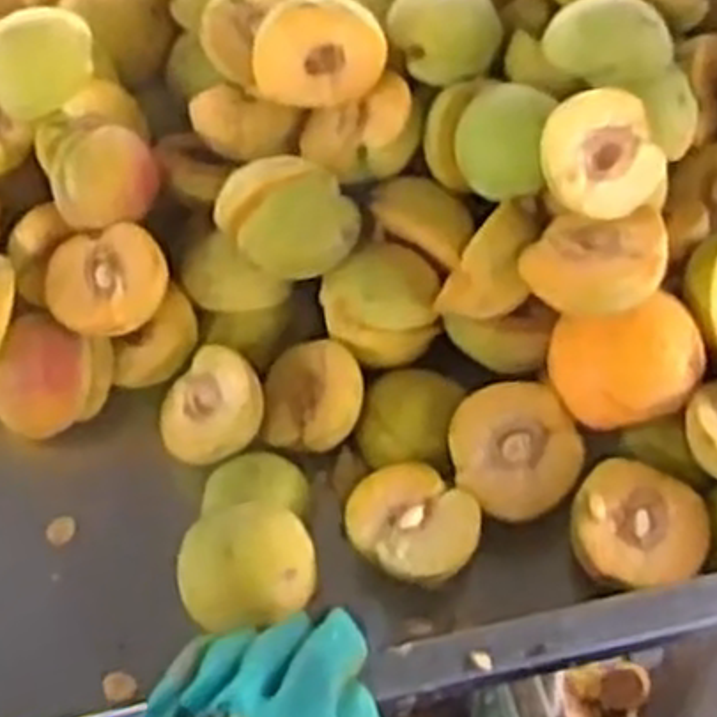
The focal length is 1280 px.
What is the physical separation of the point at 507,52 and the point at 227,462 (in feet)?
0.86

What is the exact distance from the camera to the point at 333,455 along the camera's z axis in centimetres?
66.3

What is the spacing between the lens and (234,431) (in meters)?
0.65

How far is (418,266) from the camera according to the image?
2.203 ft

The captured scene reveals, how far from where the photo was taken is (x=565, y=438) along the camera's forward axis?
63.9 cm

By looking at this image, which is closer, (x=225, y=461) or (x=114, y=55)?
(x=225, y=461)

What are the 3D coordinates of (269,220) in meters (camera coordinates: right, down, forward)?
(-0.045, -0.071, 0.649)

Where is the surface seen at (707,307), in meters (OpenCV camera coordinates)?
(0.174, -0.026, 0.633)

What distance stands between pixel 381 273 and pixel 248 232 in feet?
0.23

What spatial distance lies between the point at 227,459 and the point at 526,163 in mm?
209

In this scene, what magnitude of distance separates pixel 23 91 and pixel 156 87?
3.59 inches

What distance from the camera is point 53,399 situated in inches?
26.36

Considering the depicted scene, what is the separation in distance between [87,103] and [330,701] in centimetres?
35.4

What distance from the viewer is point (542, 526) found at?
2.086ft

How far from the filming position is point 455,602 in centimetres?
63.2

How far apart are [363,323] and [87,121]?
0.613 feet

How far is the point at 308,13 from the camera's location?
0.65 metres

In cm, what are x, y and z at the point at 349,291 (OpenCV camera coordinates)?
(-0.4, -3.5, 65.8)

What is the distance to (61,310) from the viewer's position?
67.4 cm

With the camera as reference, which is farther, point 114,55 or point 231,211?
point 114,55
